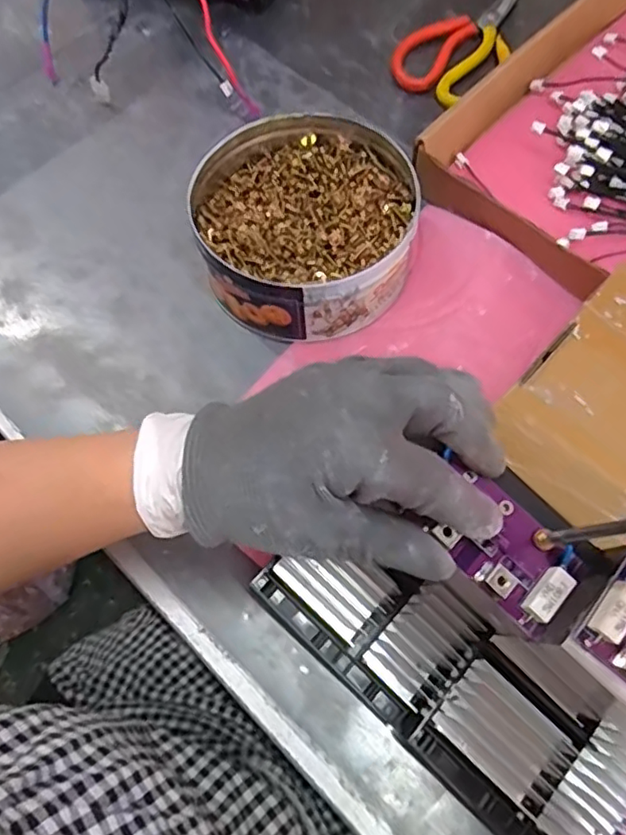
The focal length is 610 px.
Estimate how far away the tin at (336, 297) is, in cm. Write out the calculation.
Edge pixels: (187, 212), (420, 212)
Actual span ≈ 16.1 cm
Span in the image = 420 - 187 = 233 px
Depth = focal length * actual span / span in the image = 610 * 16.1 / 233 = 42.2 cm
